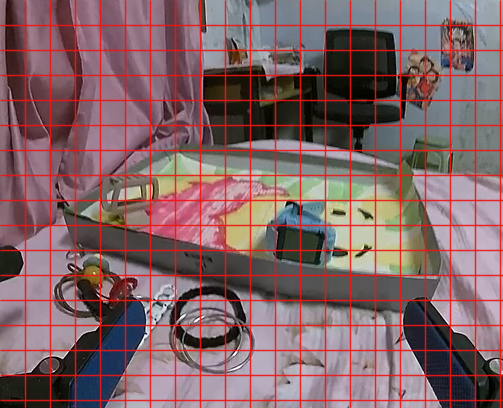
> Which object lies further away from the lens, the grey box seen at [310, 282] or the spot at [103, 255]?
The spot at [103, 255]
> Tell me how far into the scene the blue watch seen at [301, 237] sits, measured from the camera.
234 millimetres
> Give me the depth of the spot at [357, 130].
1609 millimetres
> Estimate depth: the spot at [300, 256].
239 millimetres
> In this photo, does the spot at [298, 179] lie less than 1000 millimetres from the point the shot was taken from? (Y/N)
Y
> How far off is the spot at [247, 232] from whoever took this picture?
301 millimetres
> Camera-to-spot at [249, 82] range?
1022 millimetres
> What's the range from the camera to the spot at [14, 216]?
436 millimetres
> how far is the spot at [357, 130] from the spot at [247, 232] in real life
1502 millimetres
